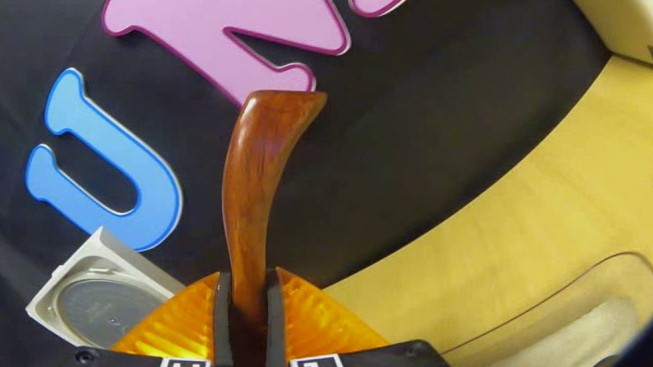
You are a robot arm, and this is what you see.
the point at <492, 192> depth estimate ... 50 centimeters
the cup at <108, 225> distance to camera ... cup not found
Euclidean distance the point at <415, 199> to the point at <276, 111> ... 43 centimeters
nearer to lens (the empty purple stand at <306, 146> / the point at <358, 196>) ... no empty purple stand visible
